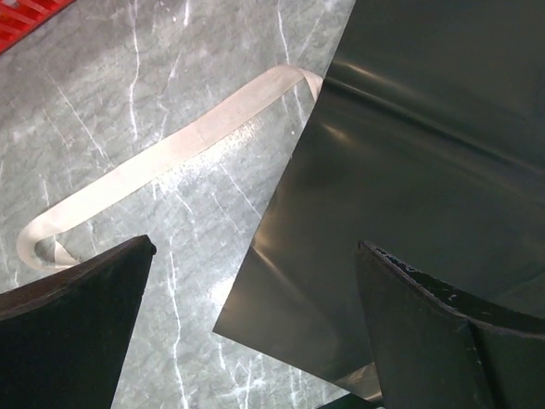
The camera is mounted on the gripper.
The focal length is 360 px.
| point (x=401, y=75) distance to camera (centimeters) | 30.5 |
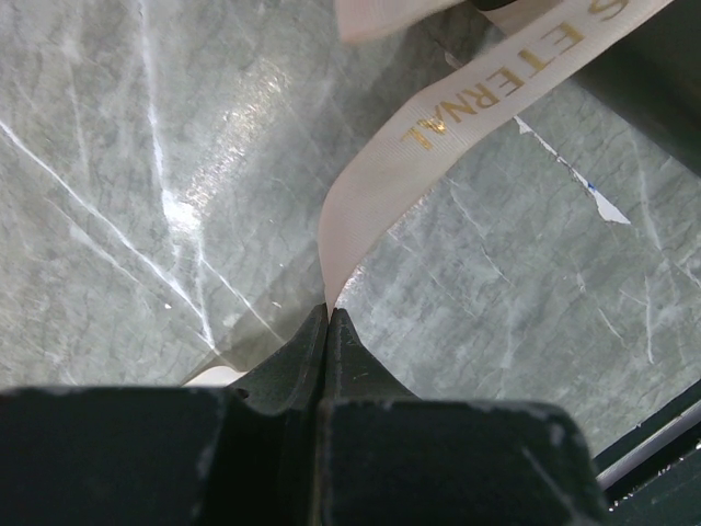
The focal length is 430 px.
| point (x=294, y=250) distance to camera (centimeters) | 18.7 |
